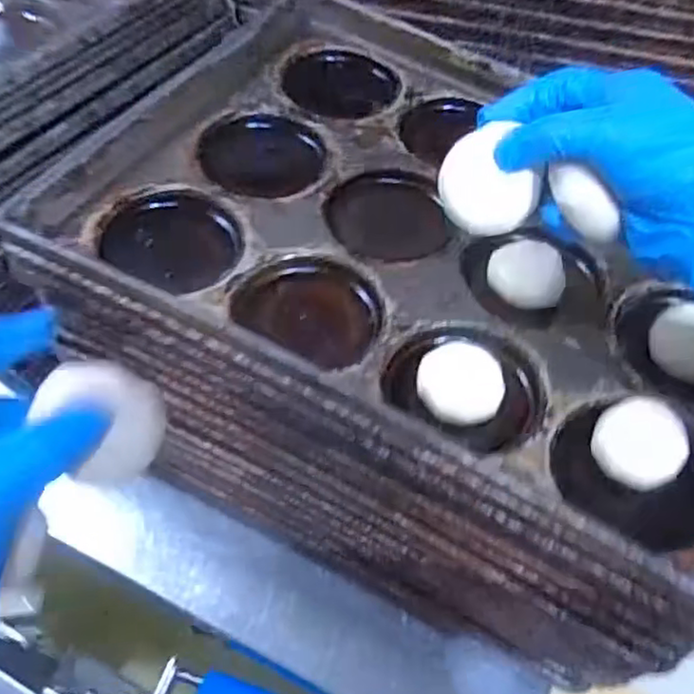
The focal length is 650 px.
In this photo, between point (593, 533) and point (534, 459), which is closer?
point (593, 533)

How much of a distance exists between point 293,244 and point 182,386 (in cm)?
13.4

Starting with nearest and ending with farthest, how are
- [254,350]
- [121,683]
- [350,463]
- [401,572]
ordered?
[254,350] → [350,463] → [401,572] → [121,683]

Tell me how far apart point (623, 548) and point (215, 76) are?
0.492m

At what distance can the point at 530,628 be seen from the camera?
1.521ft

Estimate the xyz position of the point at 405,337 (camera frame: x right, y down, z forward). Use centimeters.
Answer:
(3.9, -0.2, 44.3)

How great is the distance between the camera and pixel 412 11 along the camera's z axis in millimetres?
664

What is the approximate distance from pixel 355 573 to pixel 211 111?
0.416 meters

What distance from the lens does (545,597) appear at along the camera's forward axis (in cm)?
41.8

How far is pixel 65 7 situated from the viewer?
2.031ft

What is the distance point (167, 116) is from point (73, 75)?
0.085 meters

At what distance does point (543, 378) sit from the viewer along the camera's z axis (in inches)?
16.64

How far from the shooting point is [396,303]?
1.506 ft

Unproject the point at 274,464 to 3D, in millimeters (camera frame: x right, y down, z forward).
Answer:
(-57, 97, 508)

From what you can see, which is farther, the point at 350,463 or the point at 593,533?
the point at 350,463

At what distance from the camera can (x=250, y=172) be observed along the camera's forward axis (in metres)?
0.535

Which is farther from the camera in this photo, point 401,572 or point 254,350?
point 401,572

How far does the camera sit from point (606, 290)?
1.567 ft

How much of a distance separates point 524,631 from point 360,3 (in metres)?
0.573

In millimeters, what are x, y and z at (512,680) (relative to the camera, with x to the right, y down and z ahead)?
(142, 287, 520)

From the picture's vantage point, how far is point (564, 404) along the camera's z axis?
409 mm

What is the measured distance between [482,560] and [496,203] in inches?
9.05

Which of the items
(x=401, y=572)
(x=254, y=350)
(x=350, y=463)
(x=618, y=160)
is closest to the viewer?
(x=618, y=160)
